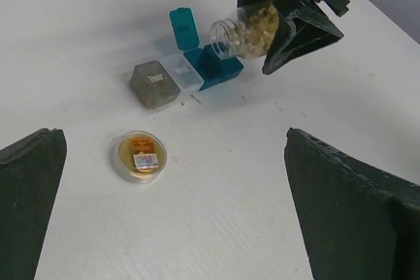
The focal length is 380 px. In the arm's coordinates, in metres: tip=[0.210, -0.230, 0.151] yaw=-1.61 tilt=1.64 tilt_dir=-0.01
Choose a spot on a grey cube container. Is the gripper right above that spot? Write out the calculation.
Grey cube container: pixel (154, 86)
Going straight down, the gripper lands at: (95, 256)
Error right in the picture ≈ 0.023 m
Error up in the picture ≈ 0.134 m
Picture right, in the arm's axes = (cos(yaw), sin(yaw)) = (cos(-1.61), sin(-1.61)) = (-0.039, -0.999)
Picture up, in the arm's axes = (-sin(yaw), cos(yaw)) = (0.999, -0.039)
Move = error right · picture right + error up · picture up = 0.023 · (-0.039, -0.999) + 0.134 · (0.999, -0.039) = (0.133, -0.028) m
Target = tip + move = (0.210, -0.230) + (0.133, -0.028) = (0.343, -0.258) m
Length of the move = √(0.133² + (-0.028)²) = 0.136 m
Lined up (within 0.02 m)? 0.136 ≥ 0.02, so no
